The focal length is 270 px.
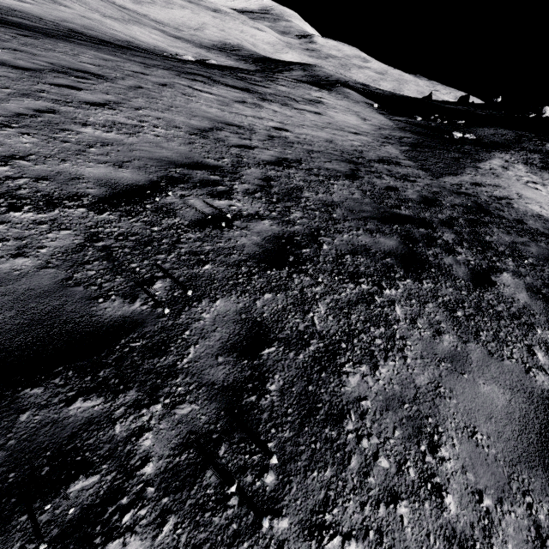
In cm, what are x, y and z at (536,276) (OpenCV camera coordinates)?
(467, 4, 489)

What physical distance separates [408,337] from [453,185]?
991cm

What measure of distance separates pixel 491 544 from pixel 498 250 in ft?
18.2

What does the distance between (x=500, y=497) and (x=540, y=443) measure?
0.77m

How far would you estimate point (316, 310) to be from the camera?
2758mm

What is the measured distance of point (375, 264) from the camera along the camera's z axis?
3.84m

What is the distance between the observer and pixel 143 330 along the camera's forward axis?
6.95 feet

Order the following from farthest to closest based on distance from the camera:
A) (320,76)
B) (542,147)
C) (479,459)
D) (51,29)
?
1. (320,76)
2. (51,29)
3. (542,147)
4. (479,459)

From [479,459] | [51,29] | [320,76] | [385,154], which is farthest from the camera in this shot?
[320,76]

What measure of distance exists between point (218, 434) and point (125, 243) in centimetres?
221

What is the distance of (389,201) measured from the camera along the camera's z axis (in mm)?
6547

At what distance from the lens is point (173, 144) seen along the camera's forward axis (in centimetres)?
562

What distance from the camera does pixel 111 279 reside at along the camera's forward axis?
2477mm

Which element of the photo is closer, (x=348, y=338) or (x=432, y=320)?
(x=348, y=338)

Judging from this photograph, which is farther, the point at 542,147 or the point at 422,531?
the point at 542,147

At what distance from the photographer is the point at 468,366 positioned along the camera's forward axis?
263 centimetres

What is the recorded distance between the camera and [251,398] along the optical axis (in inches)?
73.9

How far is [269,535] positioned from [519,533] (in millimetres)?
1540

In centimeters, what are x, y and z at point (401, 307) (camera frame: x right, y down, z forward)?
(146, 38, 316)

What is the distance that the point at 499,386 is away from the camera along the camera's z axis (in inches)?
99.3

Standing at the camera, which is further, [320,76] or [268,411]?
[320,76]

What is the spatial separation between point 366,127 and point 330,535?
19303mm

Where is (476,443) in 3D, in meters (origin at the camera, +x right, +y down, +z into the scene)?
(1.48, 1.24, 2.01)
